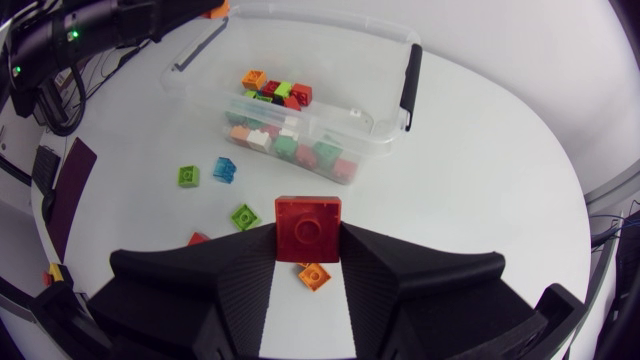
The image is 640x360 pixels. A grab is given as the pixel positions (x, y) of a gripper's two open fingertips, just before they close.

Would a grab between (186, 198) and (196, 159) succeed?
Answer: No

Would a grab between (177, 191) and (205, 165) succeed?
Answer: Yes

